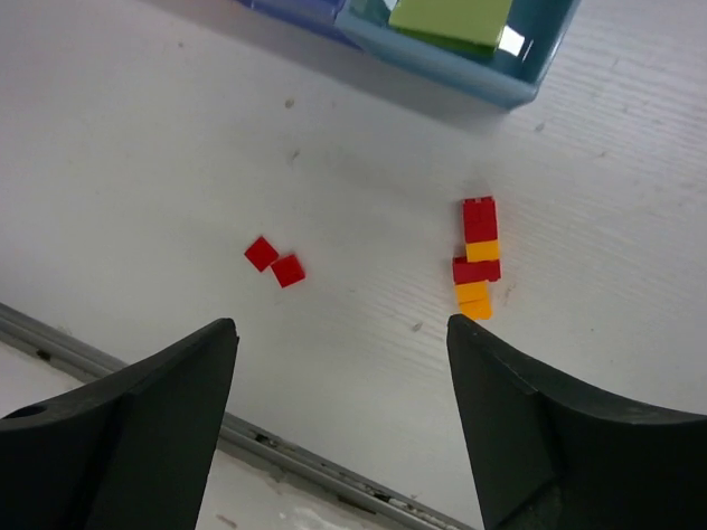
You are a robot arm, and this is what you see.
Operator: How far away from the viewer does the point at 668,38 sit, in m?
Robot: 0.195
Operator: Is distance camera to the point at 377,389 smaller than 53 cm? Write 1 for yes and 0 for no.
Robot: 1
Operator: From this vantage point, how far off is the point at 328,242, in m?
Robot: 0.256
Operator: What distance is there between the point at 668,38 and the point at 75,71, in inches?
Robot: 12.4
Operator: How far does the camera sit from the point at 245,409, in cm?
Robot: 30.0
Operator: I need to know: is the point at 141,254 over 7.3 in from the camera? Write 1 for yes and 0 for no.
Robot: 1
